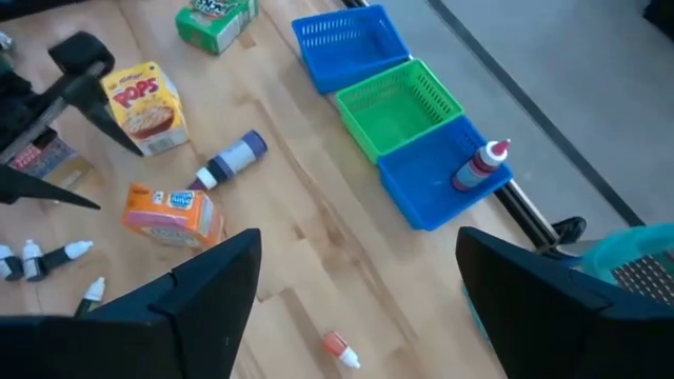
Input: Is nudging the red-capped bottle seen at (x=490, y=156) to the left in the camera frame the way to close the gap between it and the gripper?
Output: yes
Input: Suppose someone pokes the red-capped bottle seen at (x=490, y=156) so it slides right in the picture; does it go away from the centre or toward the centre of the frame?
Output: away from the centre
